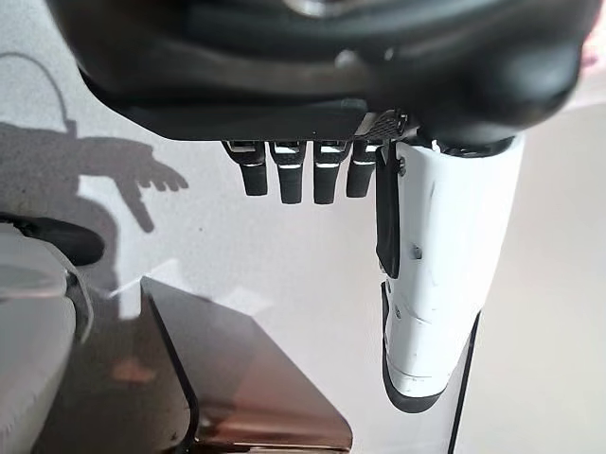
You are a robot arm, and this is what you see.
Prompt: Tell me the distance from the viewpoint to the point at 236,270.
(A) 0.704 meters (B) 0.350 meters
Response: A

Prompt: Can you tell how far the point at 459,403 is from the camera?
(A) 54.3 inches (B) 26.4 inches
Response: A

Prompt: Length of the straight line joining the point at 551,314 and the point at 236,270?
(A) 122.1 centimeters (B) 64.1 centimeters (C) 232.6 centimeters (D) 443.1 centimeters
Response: A

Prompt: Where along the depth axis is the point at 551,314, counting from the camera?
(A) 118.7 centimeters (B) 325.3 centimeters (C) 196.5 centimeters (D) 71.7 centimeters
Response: A

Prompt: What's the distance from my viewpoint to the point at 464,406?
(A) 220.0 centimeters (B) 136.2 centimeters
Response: B

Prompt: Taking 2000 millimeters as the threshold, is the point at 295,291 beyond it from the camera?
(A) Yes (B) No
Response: B

